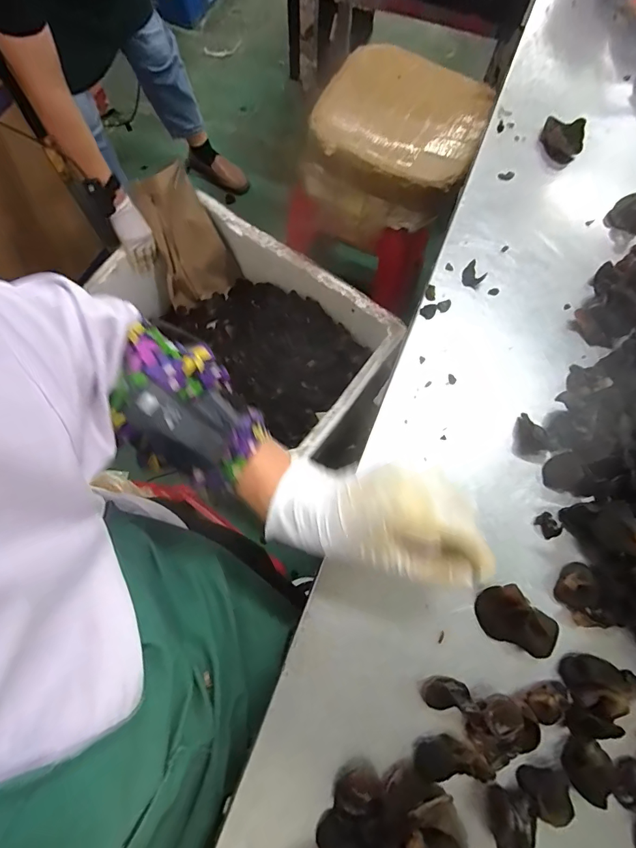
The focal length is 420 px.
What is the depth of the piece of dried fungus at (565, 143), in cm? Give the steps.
Edge pixels: (559, 119), (559, 165)
Real size ≈ 5.6 cm
Apparent size = 165 - 119 = 46 px
Distance = focal length · real size / apparent size = 420 · 5.6 / 46 = 51.1 cm
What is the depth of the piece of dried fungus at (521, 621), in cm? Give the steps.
Edge pixels: (480, 592), (550, 655)
Real size ≈ 7.7 cm
Apparent size = √((550 - 480)² + (655 - 592)²) = 94 px
Distance = focal length · real size / apparent size = 420 · 7.7 / 94 = 34.4 cm
